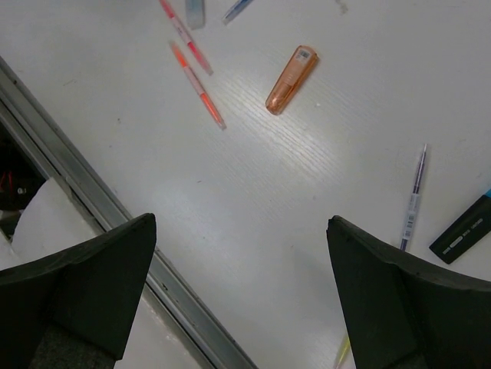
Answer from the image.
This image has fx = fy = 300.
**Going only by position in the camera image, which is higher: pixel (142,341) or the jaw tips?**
the jaw tips

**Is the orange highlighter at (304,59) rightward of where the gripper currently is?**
yep

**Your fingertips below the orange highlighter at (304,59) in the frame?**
yep

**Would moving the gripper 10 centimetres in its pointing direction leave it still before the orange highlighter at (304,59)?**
yep

